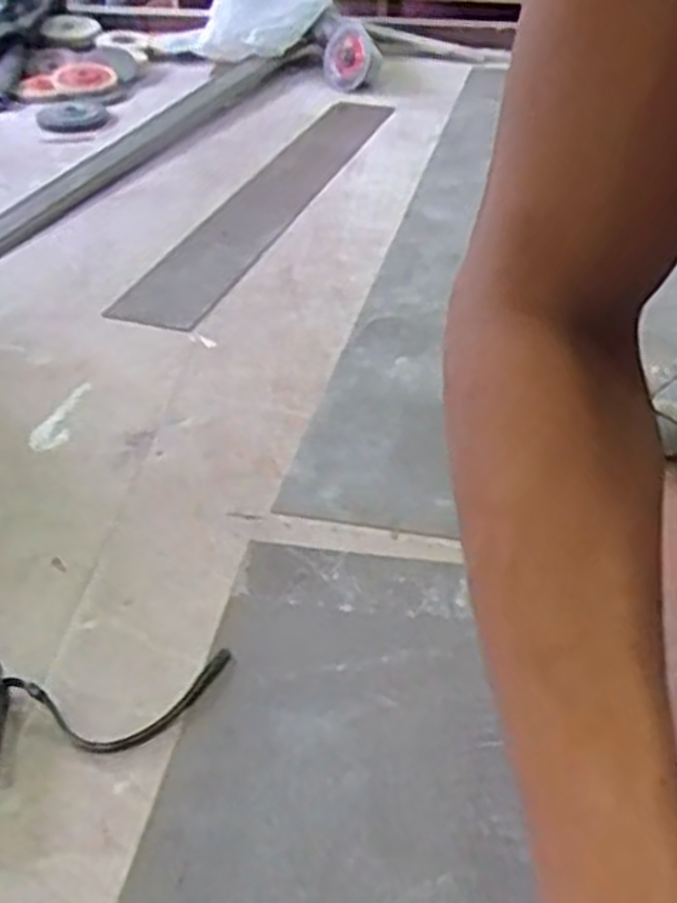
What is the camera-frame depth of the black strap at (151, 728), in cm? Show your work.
Opposite edges: (4, 685), (231, 653)
Physical span across the view ~ 13.4 cm
Apparent span = sqrt((231 - 4)**2 + (685 - 653)**2) = 229 px
Focal length ~ 900 px
Depth = focal length * physical span / apparent span = 900 * 13.4 / 229 = 52.7 cm
